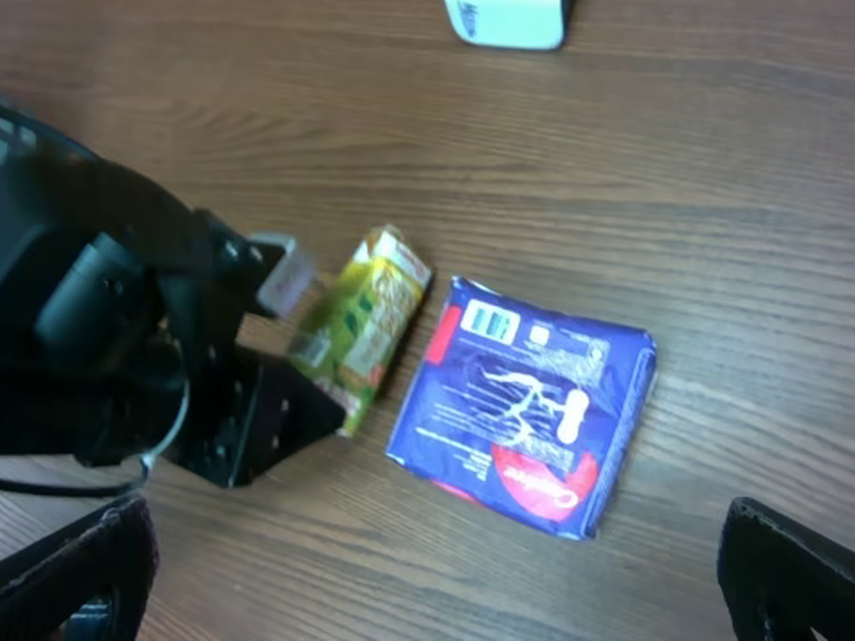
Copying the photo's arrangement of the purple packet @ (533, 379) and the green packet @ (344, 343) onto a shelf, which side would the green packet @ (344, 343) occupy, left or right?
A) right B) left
B
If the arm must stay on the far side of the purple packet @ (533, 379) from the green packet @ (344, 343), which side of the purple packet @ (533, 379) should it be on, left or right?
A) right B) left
A
